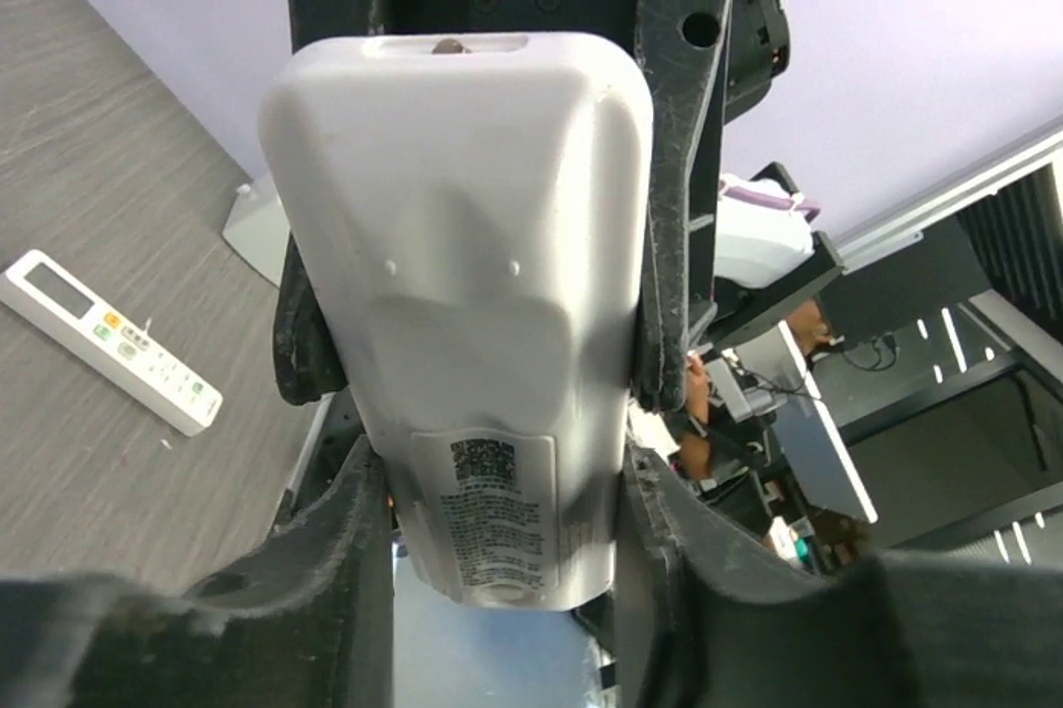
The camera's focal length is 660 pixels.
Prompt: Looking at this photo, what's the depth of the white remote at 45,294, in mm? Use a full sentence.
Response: Looking through the camera, the white remote at 45,294 is about 396 millimetres away.

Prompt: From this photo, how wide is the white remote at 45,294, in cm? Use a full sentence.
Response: The white remote at 45,294 is approximately 3.7 centimetres in width.

